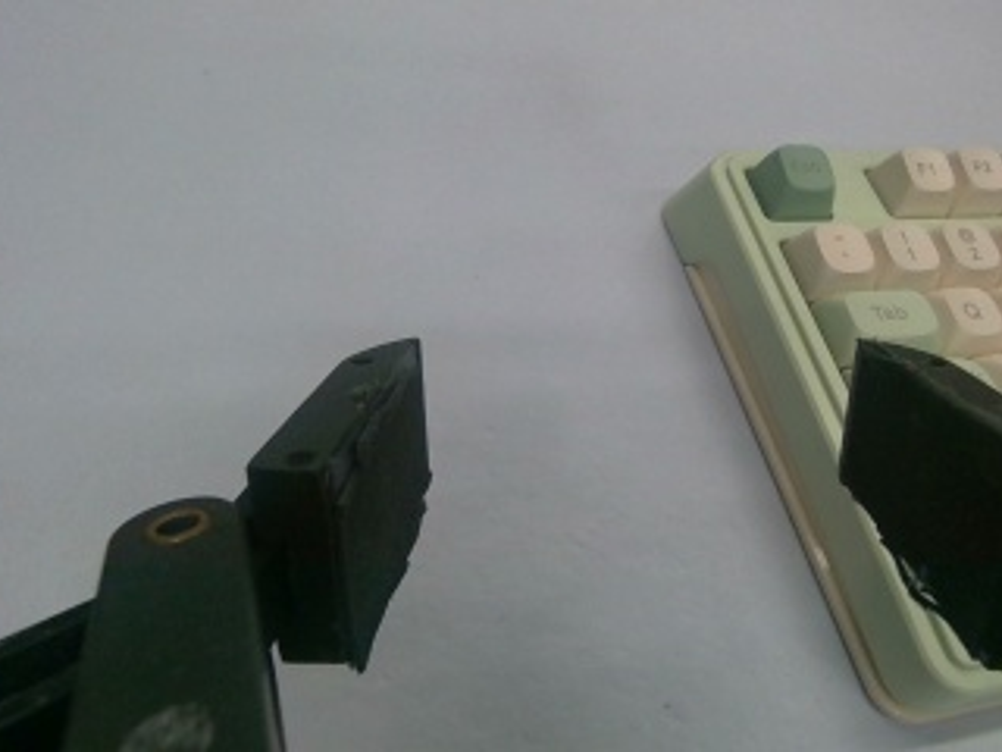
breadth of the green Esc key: 0.020 metres.
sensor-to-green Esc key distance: 0.171 metres.
